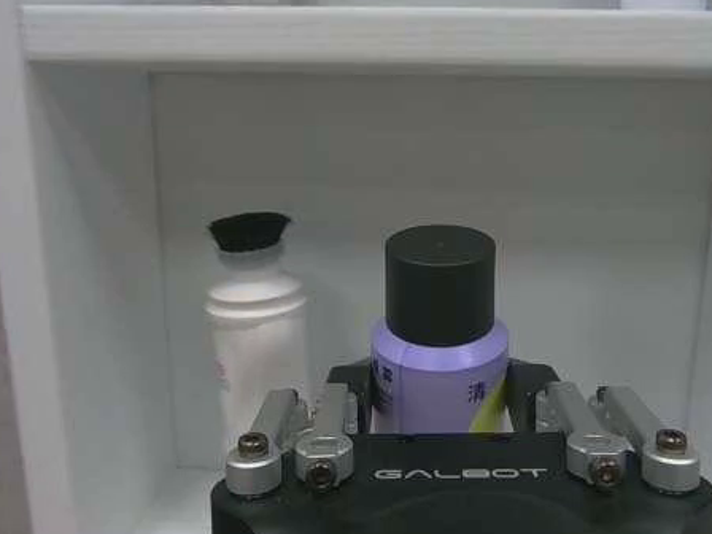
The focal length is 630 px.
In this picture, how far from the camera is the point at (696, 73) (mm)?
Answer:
192 millimeters.
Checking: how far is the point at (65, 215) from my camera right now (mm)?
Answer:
233 millimeters.
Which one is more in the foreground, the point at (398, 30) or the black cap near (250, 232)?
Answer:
The point at (398, 30).
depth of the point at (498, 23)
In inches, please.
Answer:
7.4 inches.
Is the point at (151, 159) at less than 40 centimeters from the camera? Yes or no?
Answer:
Yes.
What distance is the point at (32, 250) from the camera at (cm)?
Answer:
22.0 centimeters.
